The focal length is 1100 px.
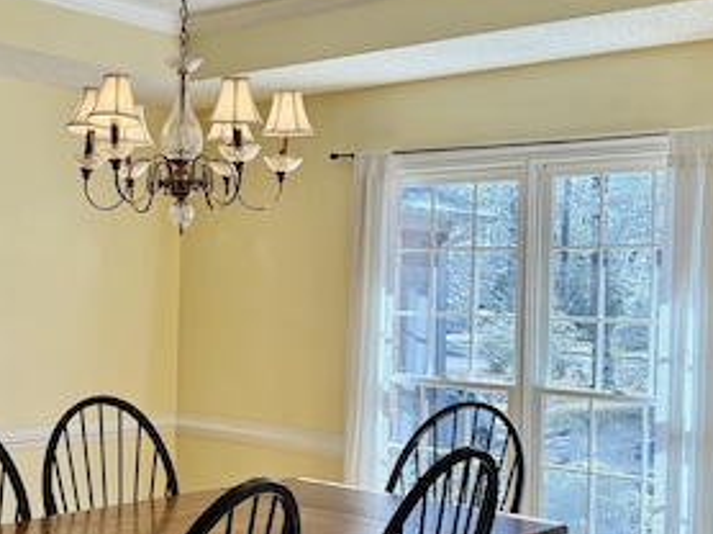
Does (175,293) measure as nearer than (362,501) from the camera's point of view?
No

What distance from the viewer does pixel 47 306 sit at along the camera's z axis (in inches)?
193

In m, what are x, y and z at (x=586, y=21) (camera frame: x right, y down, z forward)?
(0.75, -0.82, 3.88)

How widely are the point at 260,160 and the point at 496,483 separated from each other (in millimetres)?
3003

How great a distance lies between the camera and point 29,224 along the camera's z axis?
4.81m

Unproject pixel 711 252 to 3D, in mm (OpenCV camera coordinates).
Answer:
(1215, -46, 4078)

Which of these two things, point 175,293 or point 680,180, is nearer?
point 680,180

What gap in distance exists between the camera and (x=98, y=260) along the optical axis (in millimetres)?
5175

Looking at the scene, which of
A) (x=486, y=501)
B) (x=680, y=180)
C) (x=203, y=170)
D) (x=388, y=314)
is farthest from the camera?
(x=388, y=314)

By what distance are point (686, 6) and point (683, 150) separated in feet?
2.04

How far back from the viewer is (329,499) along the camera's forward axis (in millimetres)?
3644

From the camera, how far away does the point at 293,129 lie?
320cm

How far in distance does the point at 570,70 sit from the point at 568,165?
37cm

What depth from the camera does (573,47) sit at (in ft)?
13.9

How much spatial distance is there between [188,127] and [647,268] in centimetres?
201

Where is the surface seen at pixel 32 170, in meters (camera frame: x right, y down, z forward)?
(-1.46, -0.44, 4.81)

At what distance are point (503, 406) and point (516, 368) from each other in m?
0.17

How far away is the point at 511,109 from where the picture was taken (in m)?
4.61

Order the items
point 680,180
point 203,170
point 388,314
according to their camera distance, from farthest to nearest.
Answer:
point 388,314 → point 680,180 → point 203,170

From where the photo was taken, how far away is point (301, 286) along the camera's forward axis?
17.0ft

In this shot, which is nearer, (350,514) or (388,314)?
(350,514)

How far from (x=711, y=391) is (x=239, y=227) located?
7.69 ft

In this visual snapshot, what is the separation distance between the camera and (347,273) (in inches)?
198
